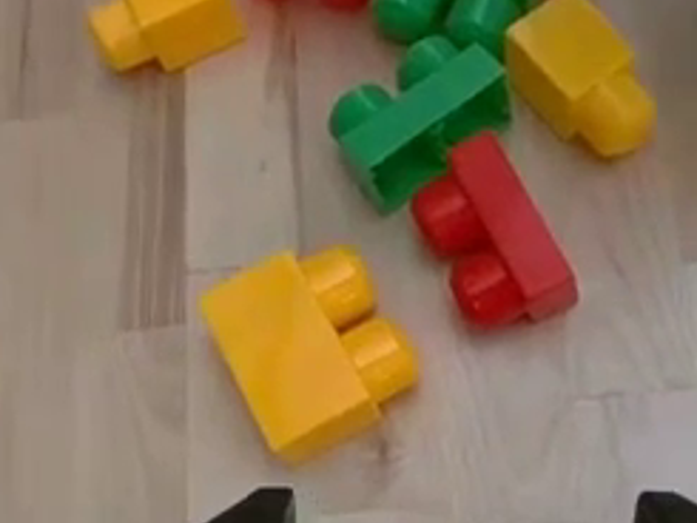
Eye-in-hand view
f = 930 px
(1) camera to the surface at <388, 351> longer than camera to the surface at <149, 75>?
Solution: No.
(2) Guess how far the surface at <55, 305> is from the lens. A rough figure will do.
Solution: ~15 inches.
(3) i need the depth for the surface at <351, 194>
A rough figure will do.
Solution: ~14 inches.
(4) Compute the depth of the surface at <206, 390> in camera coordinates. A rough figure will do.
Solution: ~14 inches.
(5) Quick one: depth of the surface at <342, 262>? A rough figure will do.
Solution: ~13 inches.
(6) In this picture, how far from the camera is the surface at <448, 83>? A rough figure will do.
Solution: ~13 inches.
